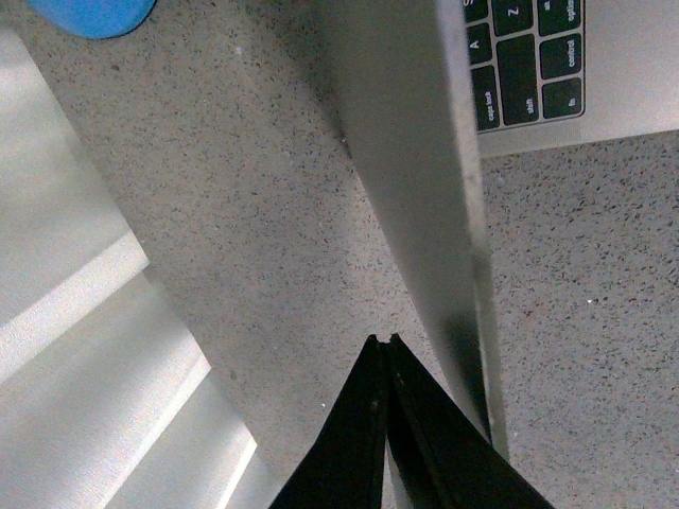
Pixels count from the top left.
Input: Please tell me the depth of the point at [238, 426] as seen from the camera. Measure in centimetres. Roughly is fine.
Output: Roughly 51 centimetres
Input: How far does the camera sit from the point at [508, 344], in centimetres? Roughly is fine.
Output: Roughly 30 centimetres
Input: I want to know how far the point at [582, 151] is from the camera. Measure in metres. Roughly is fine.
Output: Roughly 0.21 metres
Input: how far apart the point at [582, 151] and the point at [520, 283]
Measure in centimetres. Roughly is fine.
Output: Roughly 9 centimetres
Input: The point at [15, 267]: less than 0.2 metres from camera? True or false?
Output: False
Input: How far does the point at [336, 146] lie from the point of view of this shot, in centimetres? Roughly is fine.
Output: Roughly 26 centimetres
